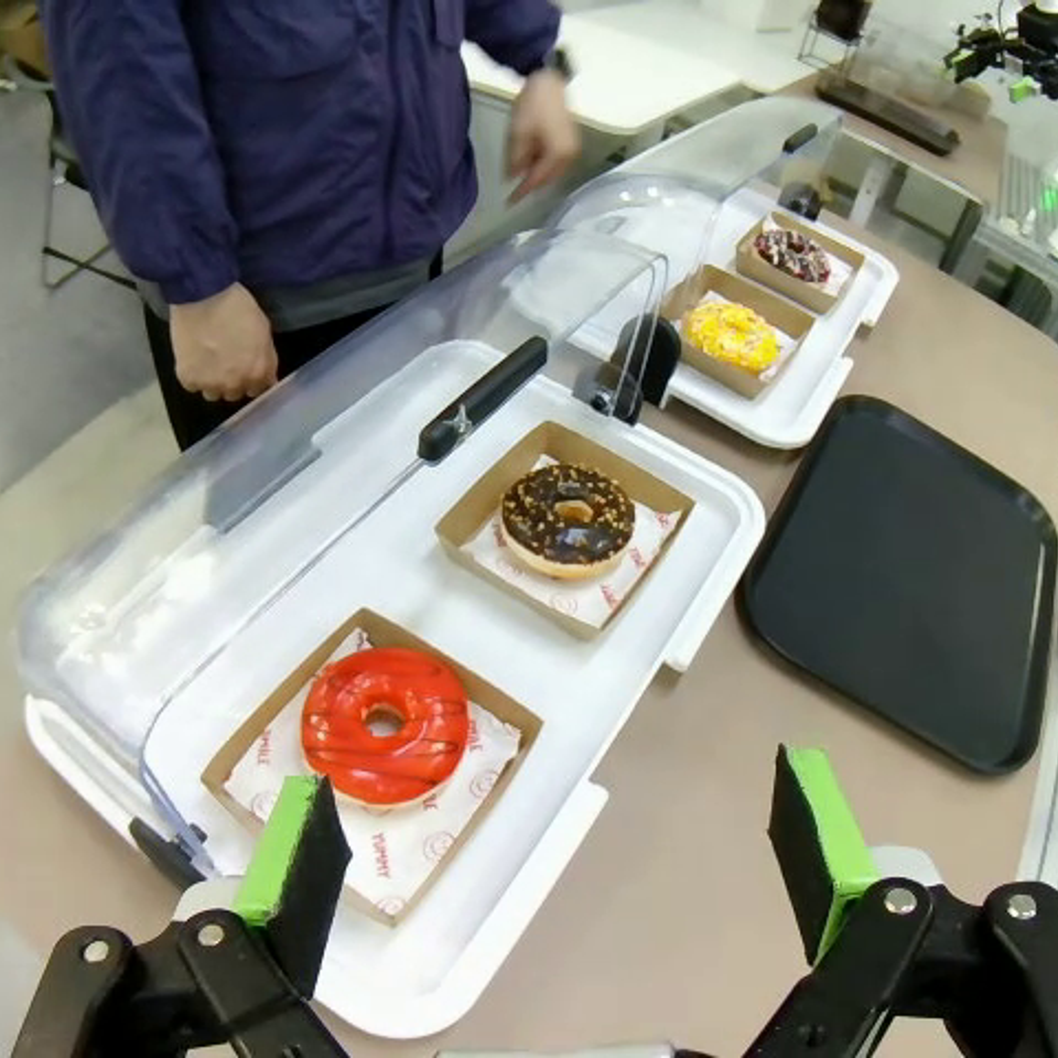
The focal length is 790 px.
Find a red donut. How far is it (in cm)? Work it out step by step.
Location: (406, 684)
Edges: (303, 726), (468, 726)
Apparent size = 468 - 303 = 165 px
Actual size ≈ 9.1 cm
Distance = focal length * actual size / apparent size = 790 * 9.1 / 165 = 43.6 cm
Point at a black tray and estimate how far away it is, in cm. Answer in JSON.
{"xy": [900, 578], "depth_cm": 58.6}
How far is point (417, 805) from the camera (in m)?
0.427
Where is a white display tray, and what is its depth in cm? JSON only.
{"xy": [406, 979], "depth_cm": 36.6}
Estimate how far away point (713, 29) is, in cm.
151.8
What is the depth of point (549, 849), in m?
0.405
